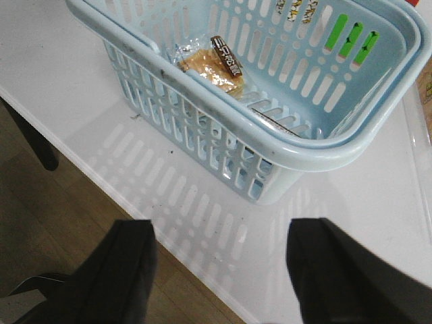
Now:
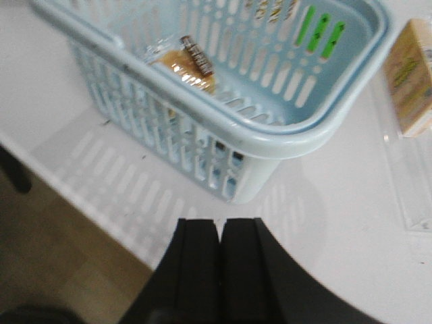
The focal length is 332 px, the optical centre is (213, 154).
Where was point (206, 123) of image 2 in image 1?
[238, 132]
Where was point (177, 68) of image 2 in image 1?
[207, 69]
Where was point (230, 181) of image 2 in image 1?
[256, 183]
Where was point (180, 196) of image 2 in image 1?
[204, 192]
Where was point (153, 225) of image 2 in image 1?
[178, 218]
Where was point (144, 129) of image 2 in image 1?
[174, 126]
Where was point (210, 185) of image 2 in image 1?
[236, 185]
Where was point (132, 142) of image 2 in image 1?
[161, 137]
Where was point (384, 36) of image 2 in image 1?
[419, 51]
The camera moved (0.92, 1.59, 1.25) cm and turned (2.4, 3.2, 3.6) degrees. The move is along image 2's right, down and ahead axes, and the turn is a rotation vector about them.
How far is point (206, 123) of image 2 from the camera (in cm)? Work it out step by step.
Match in image 1: (238, 132)
Lens distortion: small
Corrected for the turn = (238, 132) rotated by (-2.4, -3.2, -3.6) degrees = (218, 145)
Shift in y = 145 - 123 = 22 px
Pixels from centre = 145 - 154 = -9 px
Depth = (focal length × move down - pixels from centre × move ahead) / shift = (332 × 1.59 - (-9) × 1.25) / 22 = (527.88 - (-11.25)) / 22 = 539.13 / 22 = 24.5 cm
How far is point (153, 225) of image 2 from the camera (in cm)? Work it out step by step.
Match in image 1: (178, 218)
Lens distortion: small
Corrected for the turn = (178, 218) rotated by (-2.4, -3.2, -3.6) degrees = (163, 236)
Shift in y = 236 - 225 = 11 px
Pixels from centre = 236 - 154 = 82 px
Depth = (focal length × move down - pixels from centre × move ahead) / shift = (332 × 1.59 - 82 × 1.25) / 11 = (527.88 - 102.5) / 11 = 425.38 / 11 = 38.7 cm
